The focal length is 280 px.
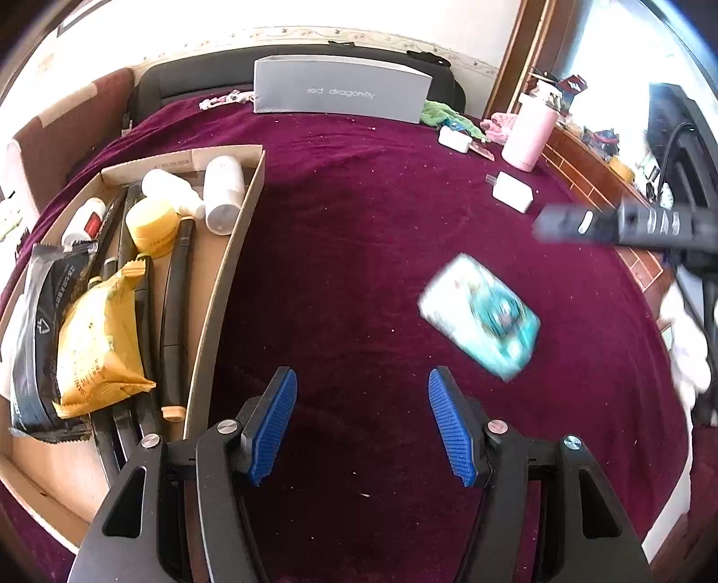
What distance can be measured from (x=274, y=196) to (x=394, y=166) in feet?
0.485

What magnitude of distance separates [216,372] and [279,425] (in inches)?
2.40

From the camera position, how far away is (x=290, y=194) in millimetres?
224

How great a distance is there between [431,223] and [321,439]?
0.195 meters

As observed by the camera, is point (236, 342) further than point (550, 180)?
No

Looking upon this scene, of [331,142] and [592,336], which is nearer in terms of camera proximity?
[592,336]

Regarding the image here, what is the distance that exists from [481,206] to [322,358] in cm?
24.4

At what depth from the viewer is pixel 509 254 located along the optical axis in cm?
23.0

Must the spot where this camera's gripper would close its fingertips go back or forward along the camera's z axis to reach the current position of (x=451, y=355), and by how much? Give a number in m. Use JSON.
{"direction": "forward", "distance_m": 0.028}

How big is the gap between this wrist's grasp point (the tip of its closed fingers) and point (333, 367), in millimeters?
19

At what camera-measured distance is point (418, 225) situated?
0.227 meters

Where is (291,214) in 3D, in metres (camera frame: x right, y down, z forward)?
(-0.056, -0.071, 0.209)

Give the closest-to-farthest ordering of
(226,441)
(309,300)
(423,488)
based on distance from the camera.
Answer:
(226,441) → (423,488) → (309,300)

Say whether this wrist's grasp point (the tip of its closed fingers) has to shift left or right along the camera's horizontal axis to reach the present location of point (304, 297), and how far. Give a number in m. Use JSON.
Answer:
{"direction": "left", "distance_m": 0.034}

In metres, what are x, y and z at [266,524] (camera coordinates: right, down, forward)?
(-0.043, 0.101, 0.089)

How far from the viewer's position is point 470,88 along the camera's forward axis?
122.9cm

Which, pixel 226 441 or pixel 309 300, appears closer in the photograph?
pixel 226 441

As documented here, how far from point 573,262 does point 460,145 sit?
0.241 meters

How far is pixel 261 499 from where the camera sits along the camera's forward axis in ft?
0.315

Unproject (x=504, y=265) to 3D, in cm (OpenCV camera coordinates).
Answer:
(12.7, -3.3, 21.8)

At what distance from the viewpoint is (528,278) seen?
21.6 cm

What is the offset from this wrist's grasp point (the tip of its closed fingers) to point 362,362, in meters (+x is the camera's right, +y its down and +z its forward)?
(0.002, -0.003, 0.017)

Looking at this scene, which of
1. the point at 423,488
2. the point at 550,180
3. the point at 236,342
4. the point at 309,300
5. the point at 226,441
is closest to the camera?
the point at 226,441

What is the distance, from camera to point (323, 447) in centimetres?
11.7

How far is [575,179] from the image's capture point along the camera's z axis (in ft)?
2.416

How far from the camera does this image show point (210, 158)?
196 millimetres
